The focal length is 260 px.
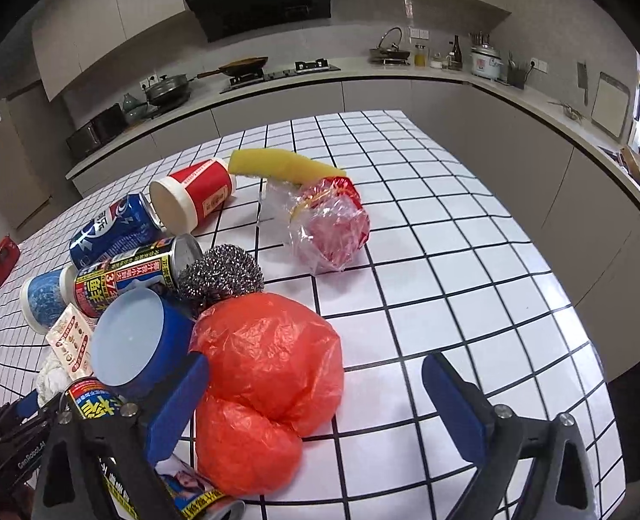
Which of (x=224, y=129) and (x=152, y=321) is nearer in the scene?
(x=152, y=321)

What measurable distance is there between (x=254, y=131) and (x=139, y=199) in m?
0.290

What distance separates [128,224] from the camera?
0.216m

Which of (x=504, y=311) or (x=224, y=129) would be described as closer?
(x=504, y=311)

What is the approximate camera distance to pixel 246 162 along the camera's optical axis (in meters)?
0.200

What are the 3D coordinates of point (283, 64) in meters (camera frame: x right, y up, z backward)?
(-0.259, 1.473, -1.567)

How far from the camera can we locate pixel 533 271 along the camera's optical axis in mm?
176

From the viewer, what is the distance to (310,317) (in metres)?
0.130

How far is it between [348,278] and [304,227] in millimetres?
54

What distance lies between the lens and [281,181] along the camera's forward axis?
20.0 cm

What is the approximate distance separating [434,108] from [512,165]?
629mm

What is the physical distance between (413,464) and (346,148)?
356 mm

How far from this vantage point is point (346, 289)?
0.613 ft

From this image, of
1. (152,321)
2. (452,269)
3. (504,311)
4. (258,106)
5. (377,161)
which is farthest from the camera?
(258,106)

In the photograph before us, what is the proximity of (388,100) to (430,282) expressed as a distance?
1596 mm

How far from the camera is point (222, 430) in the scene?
90mm

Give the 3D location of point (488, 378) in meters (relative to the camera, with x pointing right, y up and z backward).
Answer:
(0.107, -0.072, -0.128)

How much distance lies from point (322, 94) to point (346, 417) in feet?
5.203

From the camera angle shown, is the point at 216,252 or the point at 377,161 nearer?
the point at 216,252

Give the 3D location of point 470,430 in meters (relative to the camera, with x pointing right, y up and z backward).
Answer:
(0.050, -0.055, -0.063)

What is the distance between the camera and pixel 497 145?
123.0 centimetres

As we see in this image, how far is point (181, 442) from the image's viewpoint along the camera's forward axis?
120 millimetres

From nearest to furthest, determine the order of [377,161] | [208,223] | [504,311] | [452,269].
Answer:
[504,311]
[452,269]
[208,223]
[377,161]
